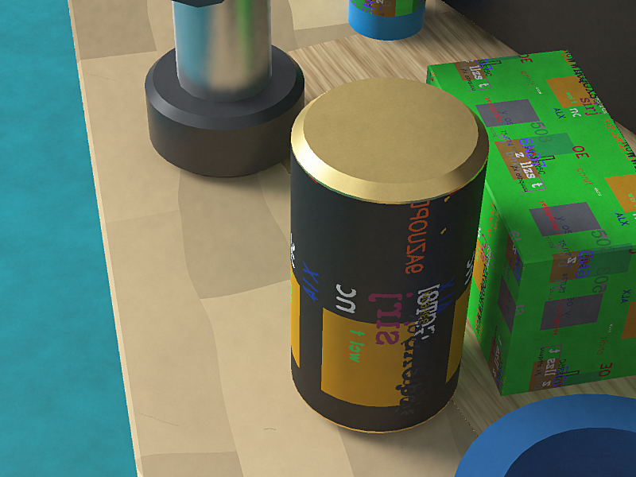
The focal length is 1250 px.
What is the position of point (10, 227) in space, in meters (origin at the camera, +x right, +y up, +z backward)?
(-0.406, 0.014, -1.658)

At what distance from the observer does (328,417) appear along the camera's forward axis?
1.550ft

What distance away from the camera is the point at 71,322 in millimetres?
1531

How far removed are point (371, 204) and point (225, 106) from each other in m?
0.19

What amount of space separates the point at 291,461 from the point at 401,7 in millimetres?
289

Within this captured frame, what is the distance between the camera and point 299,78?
58.9cm

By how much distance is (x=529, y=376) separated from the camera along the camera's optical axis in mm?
484

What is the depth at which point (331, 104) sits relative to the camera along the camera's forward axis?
0.42 meters

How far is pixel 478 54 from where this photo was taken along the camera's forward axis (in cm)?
66.6

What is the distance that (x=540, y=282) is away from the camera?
44.9 centimetres

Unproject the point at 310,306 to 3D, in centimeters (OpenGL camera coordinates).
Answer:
(-0.3, -2.4, -44.2)

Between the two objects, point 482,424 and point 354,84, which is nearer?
point 354,84

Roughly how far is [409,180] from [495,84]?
0.14 meters

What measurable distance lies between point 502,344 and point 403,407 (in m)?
0.05

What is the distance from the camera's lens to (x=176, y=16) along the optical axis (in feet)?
1.82

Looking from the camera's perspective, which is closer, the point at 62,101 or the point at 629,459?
the point at 629,459

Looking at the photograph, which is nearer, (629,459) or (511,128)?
(629,459)

